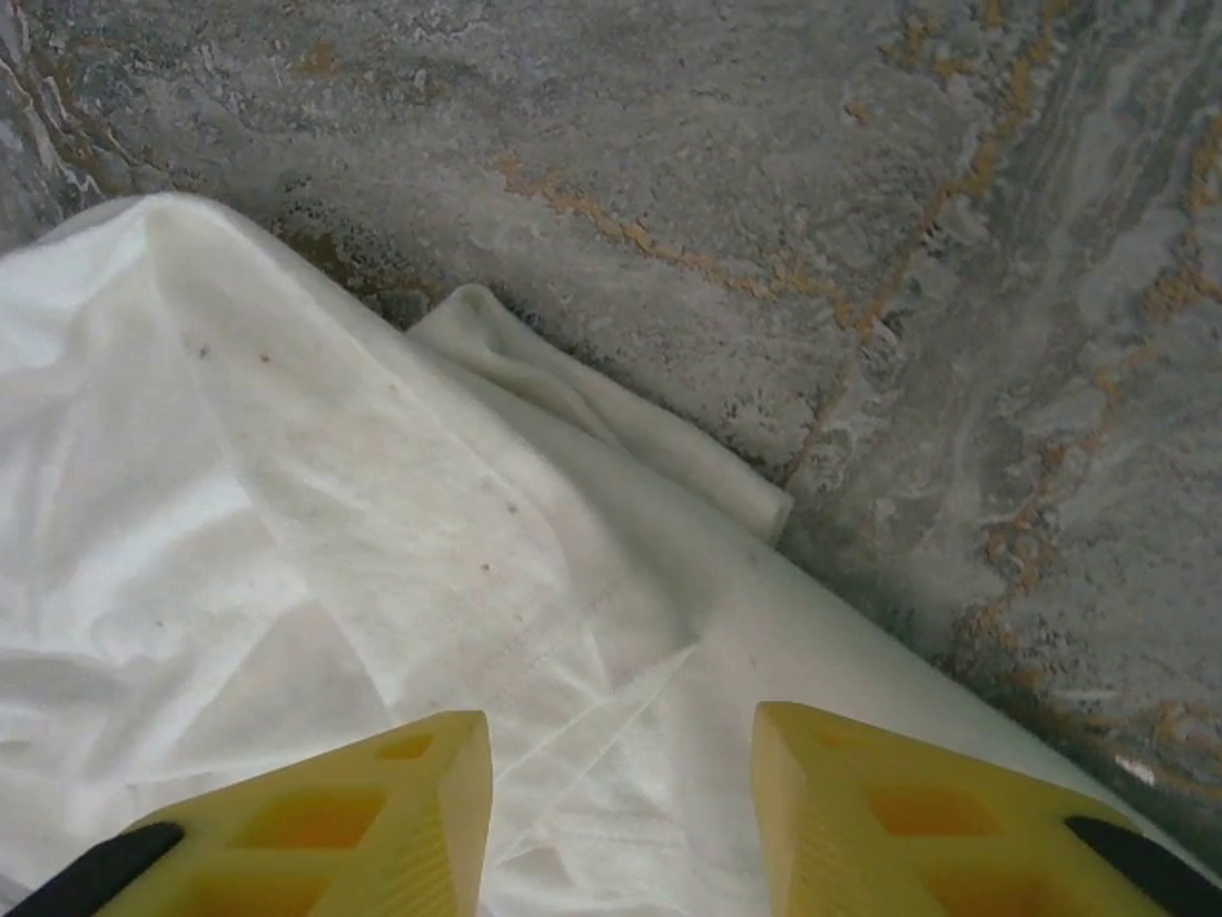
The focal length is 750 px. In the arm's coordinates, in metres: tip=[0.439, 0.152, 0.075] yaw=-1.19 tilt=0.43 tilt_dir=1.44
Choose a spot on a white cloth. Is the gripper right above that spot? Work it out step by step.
White cloth: at (298, 526)
Spot straight below the gripper: (705, 613)
Error right in the image: about -0.084 m
Error up in the image: about 0.009 m
Image right, in the arm's axes = (cos(yaw), sin(yaw)) = (cos(-1.19), sin(-1.19)) = (0.372, -0.928)
Image up, in the arm's axes = (-sin(yaw), cos(yaw)) = (0.928, 0.372)
Move = error right * image right + error up * image up = -0.084 * (0.372, -0.928) + 0.009 * (0.928, 0.372) = (-0.023, 0.081) m
Goal = tip + move = (0.439, 0.152) + (-0.023, 0.081) = (0.416, 0.233) m
Length of the move = sqrt((-0.023)^2 + 0.081^2) = 0.084 m
Lined up (within 0.02 m)? 0.084 >= 0.02, so no
